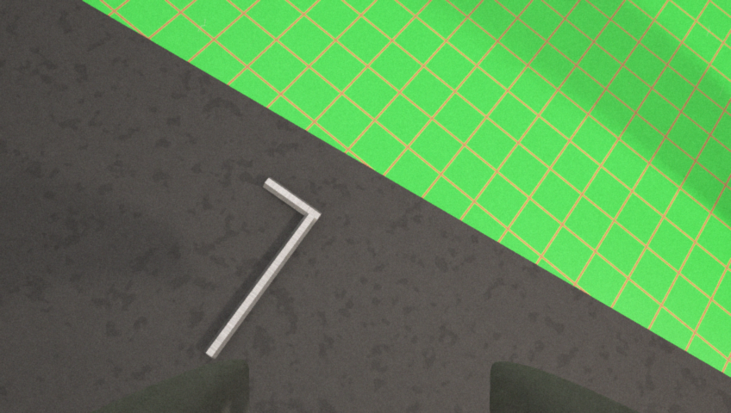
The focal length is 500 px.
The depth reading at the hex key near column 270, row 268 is 23.1 cm.
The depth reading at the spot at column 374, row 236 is 25.1 cm.
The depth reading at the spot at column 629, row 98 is 30.4 cm.
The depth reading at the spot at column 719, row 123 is 31.1 cm.
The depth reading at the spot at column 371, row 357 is 23.5 cm.
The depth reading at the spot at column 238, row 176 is 24.6 cm.
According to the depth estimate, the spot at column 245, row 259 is 23.6 cm from the camera.
